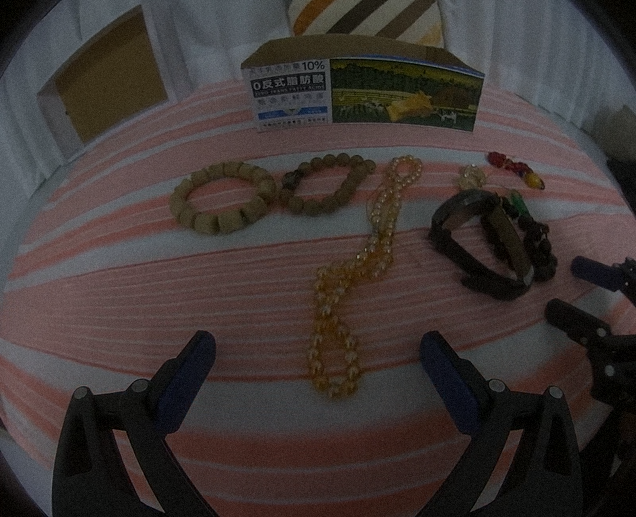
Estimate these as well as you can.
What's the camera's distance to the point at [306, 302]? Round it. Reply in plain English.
From the look of it, the point at [306, 302] is 13 centimetres from the camera.

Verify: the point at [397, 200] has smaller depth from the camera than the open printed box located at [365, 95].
Yes.

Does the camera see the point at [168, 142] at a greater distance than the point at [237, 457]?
Yes.

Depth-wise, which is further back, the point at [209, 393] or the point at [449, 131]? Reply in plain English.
Of the point at [209, 393] and the point at [449, 131], the camera is farther from the point at [449, 131].

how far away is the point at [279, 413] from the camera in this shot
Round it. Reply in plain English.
From the look of it, the point at [279, 413] is 10 centimetres from the camera.

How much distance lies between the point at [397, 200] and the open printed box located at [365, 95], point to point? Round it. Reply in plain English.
distance from the point at [397, 200] to the open printed box located at [365, 95] is roughly 14 centimetres

